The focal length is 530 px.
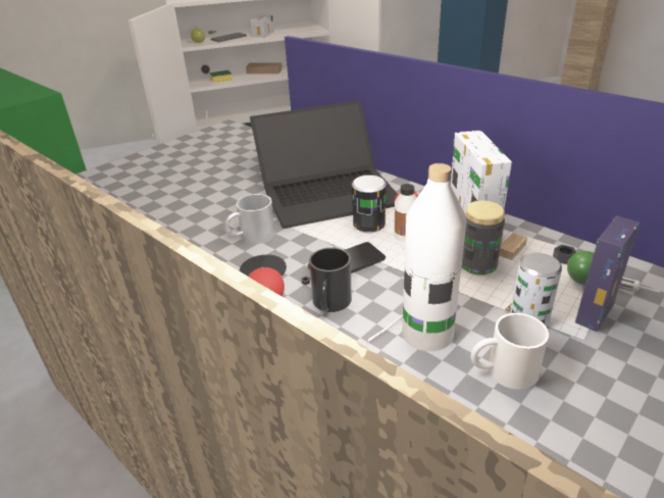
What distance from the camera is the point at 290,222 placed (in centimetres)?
120.2

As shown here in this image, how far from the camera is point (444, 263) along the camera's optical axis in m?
0.771

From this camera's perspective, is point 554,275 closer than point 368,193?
Yes

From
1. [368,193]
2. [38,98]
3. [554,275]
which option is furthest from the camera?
[38,98]

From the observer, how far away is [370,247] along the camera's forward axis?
3.649 ft

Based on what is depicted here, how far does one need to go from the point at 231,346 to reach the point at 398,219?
24.09 inches

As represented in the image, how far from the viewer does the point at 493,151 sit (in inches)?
40.74

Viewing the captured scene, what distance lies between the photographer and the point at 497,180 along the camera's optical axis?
1.011 m

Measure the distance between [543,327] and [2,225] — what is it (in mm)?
1097

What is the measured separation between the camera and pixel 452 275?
79.0cm

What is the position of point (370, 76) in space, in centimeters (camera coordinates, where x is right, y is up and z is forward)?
(12.6, 56.1, 169.6)

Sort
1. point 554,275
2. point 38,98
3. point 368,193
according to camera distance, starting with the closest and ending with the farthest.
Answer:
point 554,275 < point 368,193 < point 38,98

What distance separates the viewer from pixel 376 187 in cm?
111.9

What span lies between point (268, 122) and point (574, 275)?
2.689ft

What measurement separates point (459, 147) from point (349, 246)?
0.314 m

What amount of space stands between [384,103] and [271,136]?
1.671 feet

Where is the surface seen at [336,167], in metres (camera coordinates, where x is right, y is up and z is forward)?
(0.011, 0.216, 1.399)

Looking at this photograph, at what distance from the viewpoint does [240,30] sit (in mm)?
2581

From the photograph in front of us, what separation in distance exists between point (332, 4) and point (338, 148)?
1315 millimetres

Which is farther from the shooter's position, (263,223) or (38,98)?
(38,98)

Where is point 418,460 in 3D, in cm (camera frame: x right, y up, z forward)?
(7.0, -17.0, 42.6)

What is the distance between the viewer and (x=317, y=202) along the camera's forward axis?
1276 mm
